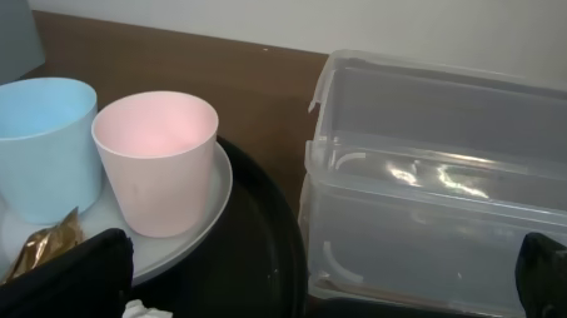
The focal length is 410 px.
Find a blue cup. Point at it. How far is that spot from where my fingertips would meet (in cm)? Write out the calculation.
Where the fingertips would meet: pixel (321, 253), depth ~ 9.5 cm
Blue cup: pixel (23, 123), depth ~ 28.3 cm
Ahead = object depth - fingertip depth = 28.3 - 9.5 = 18.8 cm
Right of the fingertips ~ -21.0 cm
Down from the fingertips ~ -2.1 cm
Straight-line distance = sqrt(ahead**2 + right**2 + down**2) = sqrt(18.8**2 + (-21.0)**2 + (-2.1)**2) = 28.3 cm
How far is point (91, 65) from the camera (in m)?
0.514
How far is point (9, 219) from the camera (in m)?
0.289
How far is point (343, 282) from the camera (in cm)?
27.3
